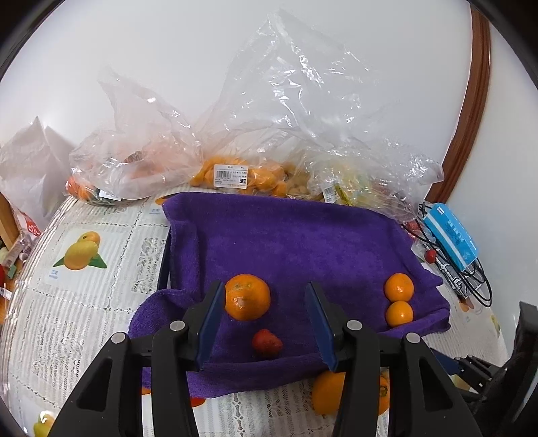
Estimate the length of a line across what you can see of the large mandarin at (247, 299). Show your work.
Real span ≈ 4.0 cm
Opposite edges: (247, 321), (248, 274)
Span in the image = √((248 - 247)² + (321 - 274)²) = 47 px
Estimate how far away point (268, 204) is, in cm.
27.3
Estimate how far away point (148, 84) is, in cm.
27.0
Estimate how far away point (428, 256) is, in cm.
30.5
